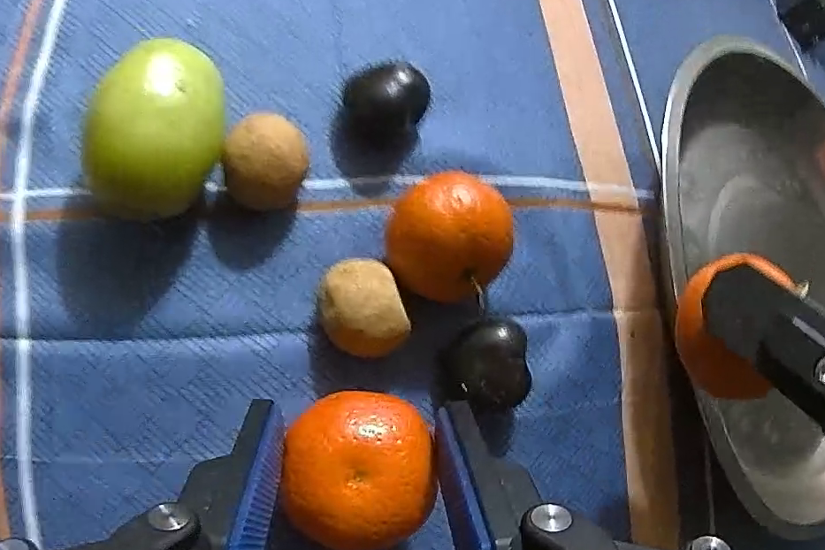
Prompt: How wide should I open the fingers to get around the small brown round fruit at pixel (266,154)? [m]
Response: 0.023

